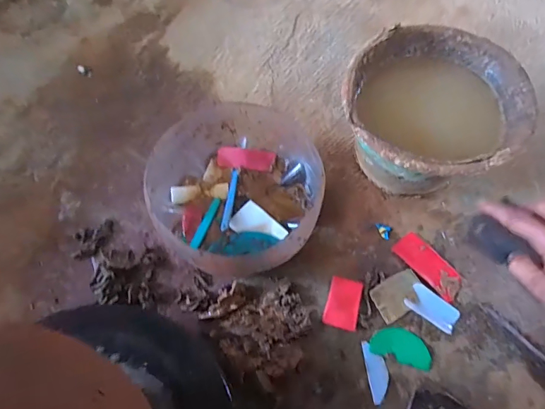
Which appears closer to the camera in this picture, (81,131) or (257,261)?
(257,261)

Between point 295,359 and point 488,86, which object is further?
point 488,86

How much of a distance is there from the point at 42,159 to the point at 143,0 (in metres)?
0.425

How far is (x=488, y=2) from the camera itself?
0.848 meters

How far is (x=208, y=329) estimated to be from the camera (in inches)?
22.19

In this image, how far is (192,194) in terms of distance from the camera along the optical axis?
2.086 feet

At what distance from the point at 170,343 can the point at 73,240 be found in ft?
0.806

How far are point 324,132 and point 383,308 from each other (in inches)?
12.56

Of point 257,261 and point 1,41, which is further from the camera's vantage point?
point 1,41

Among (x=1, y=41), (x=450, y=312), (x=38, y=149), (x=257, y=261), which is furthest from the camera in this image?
(x=1, y=41)

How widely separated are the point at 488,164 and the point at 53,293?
0.624 m

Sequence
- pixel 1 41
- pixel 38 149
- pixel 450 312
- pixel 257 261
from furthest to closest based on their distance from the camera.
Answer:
pixel 1 41
pixel 38 149
pixel 450 312
pixel 257 261

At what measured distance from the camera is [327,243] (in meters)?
0.624

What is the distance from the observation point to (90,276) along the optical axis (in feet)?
1.921

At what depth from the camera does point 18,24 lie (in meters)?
0.790

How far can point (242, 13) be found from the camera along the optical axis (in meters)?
0.837

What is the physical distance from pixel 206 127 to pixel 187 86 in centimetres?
16.5

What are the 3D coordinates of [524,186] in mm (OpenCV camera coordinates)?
(423, -30, 667)

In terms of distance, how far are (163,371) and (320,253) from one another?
0.282m

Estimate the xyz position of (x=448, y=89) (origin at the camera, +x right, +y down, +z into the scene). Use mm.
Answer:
(272, -177, 613)

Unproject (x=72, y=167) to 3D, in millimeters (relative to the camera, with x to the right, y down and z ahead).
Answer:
(-340, -63, 665)

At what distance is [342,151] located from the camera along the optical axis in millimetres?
693

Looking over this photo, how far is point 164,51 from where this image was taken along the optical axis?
782 mm
